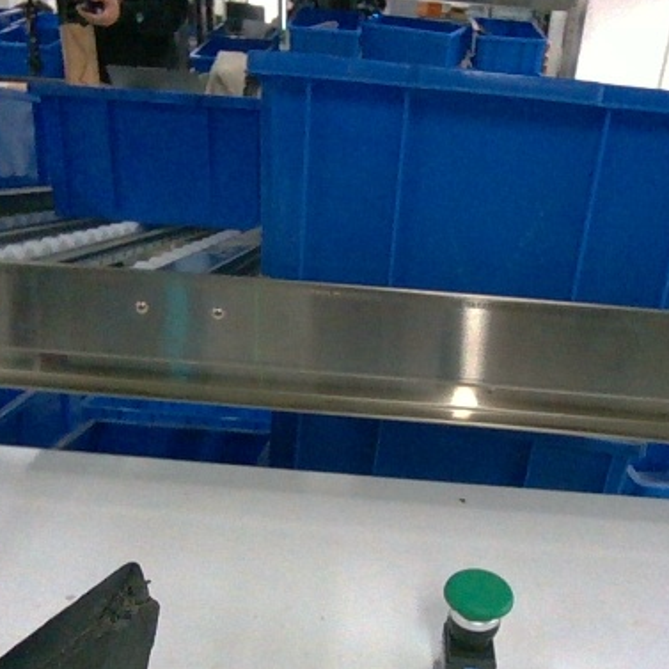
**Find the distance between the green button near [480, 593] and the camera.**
approx. 39.0 cm

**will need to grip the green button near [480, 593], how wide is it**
approx. 3.3 cm

